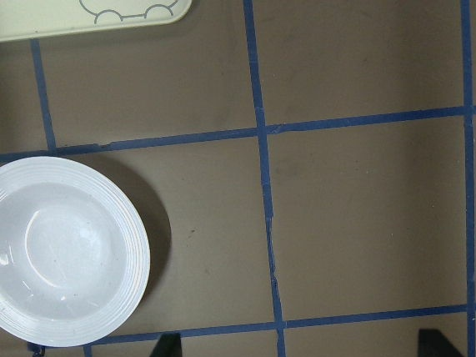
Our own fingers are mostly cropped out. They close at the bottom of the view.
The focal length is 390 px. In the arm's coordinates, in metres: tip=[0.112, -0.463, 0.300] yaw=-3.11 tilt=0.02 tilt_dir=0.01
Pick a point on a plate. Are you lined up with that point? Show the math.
Plate: at (75, 250)
Spot straight below the gripper: (283, 225)
Gap right in the picture ~ -0.251 m
Gap up in the picture ~ -0.027 m
Picture right, in the arm's axes = (cos(yaw), sin(yaw)) = (cos(-3.11), sin(-3.11)) = (-1.000, -0.032)
Picture up, in the arm's axes = (-sin(yaw), cos(yaw)) = (0.032, -1.000)
Move = gap right * picture right + gap up * picture up = -0.251 * (-1.000, -0.032) + (-0.027) * (0.032, -1.000) = (0.250, 0.035) m
New position = tip + move = (0.112, -0.463) + (0.250, 0.035) = (0.362, -0.428) m
Distance to move = sqrt(0.250**2 + 0.035**2) = 0.252 m
Lined up (within 0.02 m)? 0.252 >= 0.02, so no
